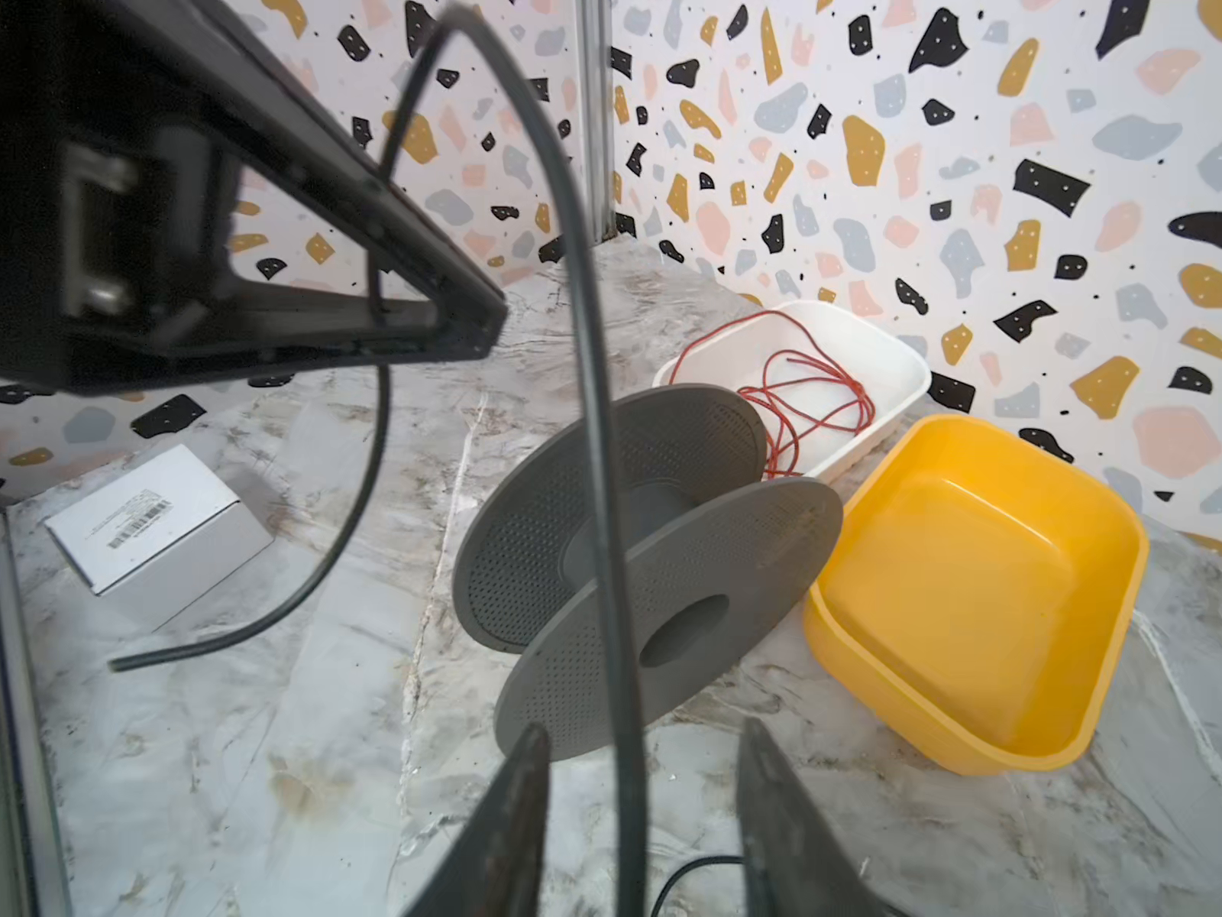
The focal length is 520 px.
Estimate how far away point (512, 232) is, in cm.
71.1
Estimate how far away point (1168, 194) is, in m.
0.37
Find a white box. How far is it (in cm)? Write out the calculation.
Position in the image: (164, 529)
Endpoints: (118, 478), (203, 593)
Span in the image = √((203 - 118)² + (593 - 478)²) = 143 px
Physical span ≈ 10.2 cm
Distance from the camera = focal length × physical span / span in the image = 520 × 10.2 / 143 = 37.1 cm
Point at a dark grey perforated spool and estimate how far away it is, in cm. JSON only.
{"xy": [719, 575], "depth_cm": 22.7}
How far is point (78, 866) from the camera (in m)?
0.28
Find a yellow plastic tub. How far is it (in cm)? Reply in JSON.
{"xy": [974, 590], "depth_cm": 39.2}
